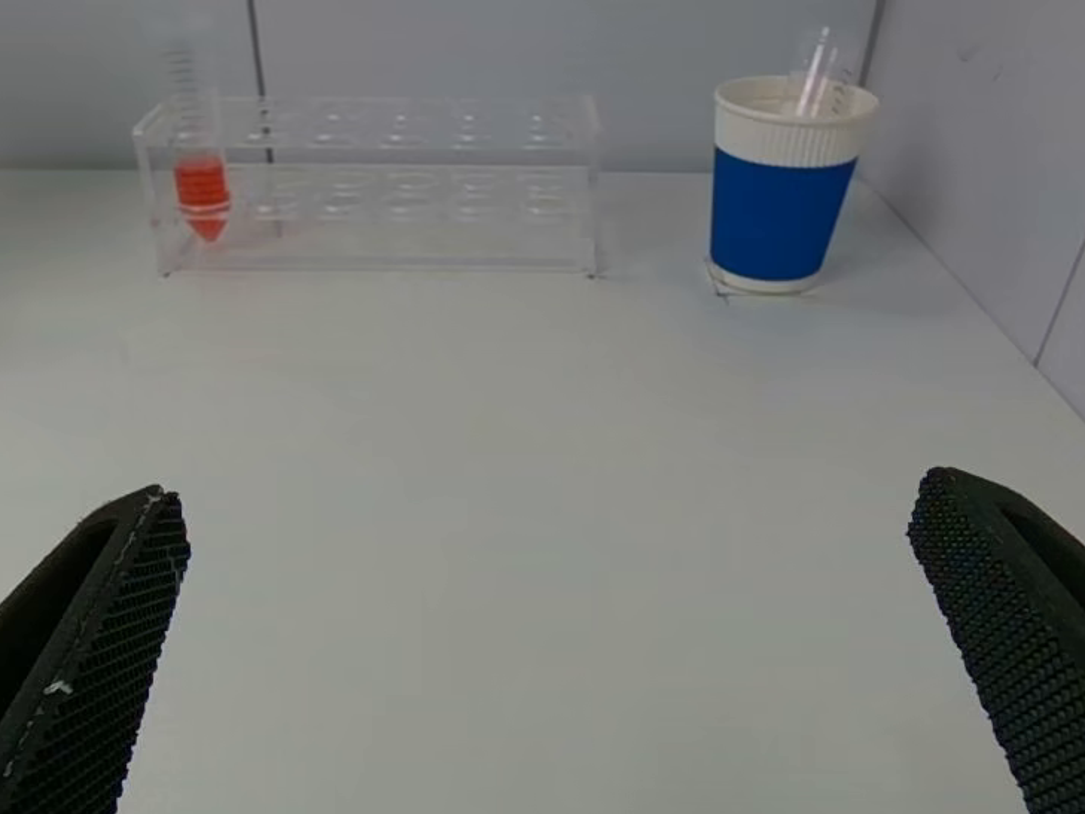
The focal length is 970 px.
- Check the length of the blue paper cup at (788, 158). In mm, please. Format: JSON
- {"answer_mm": 109}
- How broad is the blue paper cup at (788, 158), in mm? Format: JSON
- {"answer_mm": 64}
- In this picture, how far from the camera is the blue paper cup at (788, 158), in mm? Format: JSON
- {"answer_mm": 452}
